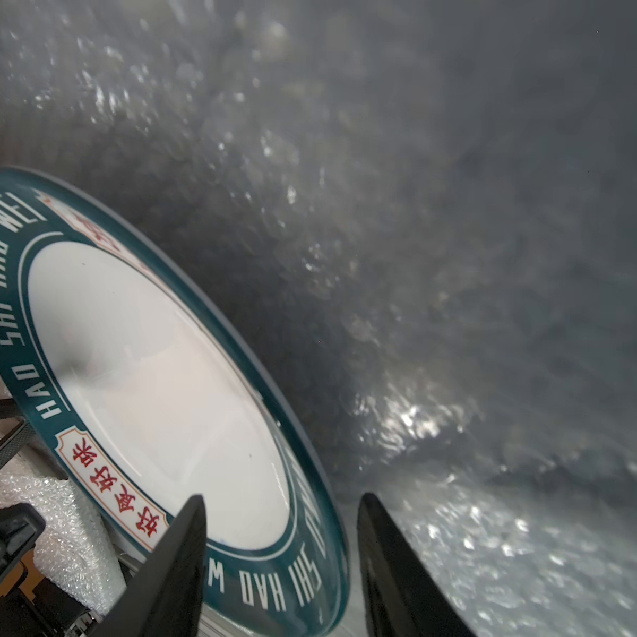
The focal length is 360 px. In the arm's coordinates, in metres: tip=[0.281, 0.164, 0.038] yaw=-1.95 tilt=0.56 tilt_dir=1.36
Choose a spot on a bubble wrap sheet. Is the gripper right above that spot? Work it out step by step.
Bubble wrap sheet: at (475, 202)
Spot straight below the gripper: (339, 428)
Gap right in the picture ≈ 0.024 m
Gap up in the picture ≈ 0.075 m
Picture right, in the arm's axes = (cos(yaw), sin(yaw)) = (cos(-1.95), sin(-1.95)) = (-0.370, -0.929)
Picture up, in the arm's axes = (-sin(yaw), cos(yaw)) = (0.929, -0.370)
Move = gap right × picture right + gap up × picture up = 0.024 × (-0.370, -0.929) + 0.075 × (0.929, -0.370) = (0.061, -0.050) m
New position = tip + move = (0.281, 0.164) + (0.061, -0.050) = (0.342, 0.114) m
Distance to move = √(0.061² + (-0.050)²) = 0.079 m
Lined up (within 0.02 m)? 0.079 ≥ 0.02, so no
